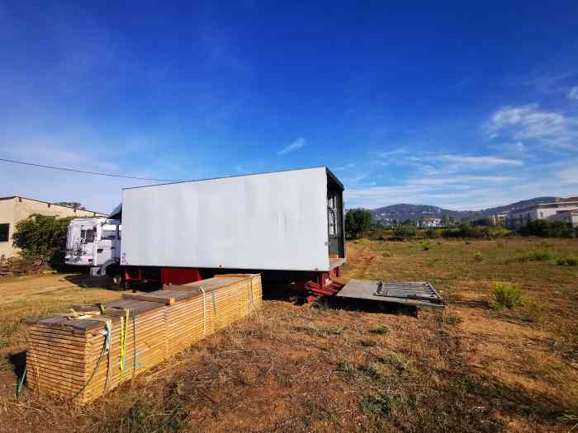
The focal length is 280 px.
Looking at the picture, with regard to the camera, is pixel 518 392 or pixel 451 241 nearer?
pixel 518 392

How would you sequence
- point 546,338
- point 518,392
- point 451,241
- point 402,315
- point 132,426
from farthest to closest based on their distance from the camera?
1. point 451,241
2. point 402,315
3. point 546,338
4. point 518,392
5. point 132,426

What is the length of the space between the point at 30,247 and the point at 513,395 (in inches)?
908

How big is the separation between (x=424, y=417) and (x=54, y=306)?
9552mm

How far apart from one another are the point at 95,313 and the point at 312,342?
3407 mm

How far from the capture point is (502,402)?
3.19 meters

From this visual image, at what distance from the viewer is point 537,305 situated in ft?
23.6

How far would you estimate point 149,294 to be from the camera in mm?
4883

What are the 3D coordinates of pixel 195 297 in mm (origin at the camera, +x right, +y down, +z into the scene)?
(-1704, 1471, 5090)

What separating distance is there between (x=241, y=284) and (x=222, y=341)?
5.31 feet

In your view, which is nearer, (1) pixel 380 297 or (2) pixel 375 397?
(2) pixel 375 397

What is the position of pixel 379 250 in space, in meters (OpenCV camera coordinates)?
(8.85, 3.31, 27.39)

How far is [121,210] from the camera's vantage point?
10414 mm

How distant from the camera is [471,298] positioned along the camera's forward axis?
26.9 ft

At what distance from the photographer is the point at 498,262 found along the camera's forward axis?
53.2 ft

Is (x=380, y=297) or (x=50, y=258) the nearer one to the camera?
(x=380, y=297)

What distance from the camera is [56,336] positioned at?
3.39m

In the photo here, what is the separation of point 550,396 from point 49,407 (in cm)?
585

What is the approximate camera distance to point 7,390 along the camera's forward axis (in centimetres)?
363

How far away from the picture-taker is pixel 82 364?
3.22 metres

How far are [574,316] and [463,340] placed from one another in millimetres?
3587

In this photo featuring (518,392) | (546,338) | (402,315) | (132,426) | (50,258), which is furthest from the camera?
(50,258)

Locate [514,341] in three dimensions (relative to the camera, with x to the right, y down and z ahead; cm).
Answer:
(406, 226, 503)
